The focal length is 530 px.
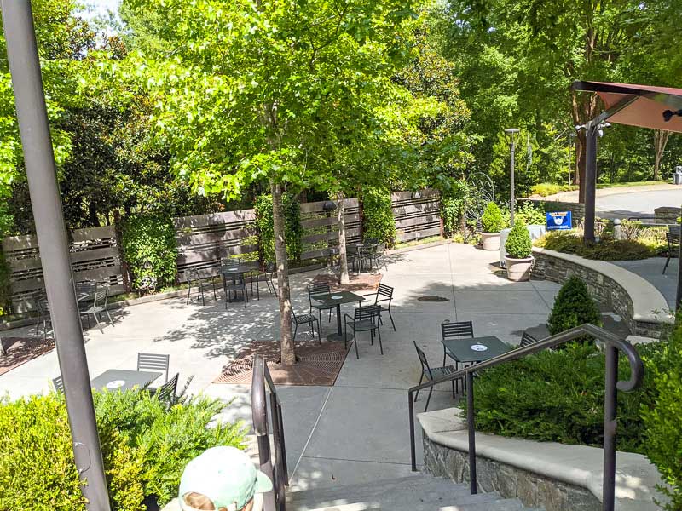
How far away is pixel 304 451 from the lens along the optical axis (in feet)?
20.3

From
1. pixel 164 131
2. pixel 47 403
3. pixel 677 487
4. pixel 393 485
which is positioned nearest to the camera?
pixel 677 487

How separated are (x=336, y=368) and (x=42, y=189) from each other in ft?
21.5

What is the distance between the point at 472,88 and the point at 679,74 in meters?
16.2

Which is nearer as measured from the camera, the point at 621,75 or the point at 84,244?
the point at 84,244

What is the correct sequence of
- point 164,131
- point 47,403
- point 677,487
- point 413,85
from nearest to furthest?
point 677,487
point 47,403
point 164,131
point 413,85

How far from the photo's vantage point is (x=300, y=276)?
16312 millimetres

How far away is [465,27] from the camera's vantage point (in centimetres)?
764

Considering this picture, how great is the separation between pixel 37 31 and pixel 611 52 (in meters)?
19.2

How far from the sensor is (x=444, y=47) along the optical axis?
25000mm

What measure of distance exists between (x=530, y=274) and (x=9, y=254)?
520 inches

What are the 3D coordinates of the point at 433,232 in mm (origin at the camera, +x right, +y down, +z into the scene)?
(3743, -949, 21281)

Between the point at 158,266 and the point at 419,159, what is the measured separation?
876 centimetres

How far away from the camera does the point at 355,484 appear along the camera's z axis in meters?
5.34

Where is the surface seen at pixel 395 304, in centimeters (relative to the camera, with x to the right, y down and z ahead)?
(128, 114, 1228)

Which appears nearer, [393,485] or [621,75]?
[393,485]

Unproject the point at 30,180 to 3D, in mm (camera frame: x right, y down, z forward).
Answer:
(-1573, -382, 2662)

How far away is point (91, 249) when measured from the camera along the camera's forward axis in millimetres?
13836

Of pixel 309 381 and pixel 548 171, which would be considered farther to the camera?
pixel 548 171

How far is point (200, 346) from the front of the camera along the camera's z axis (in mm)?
10156

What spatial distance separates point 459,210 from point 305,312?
11269 millimetres

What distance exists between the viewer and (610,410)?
2373 millimetres

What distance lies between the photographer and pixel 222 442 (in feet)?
15.1
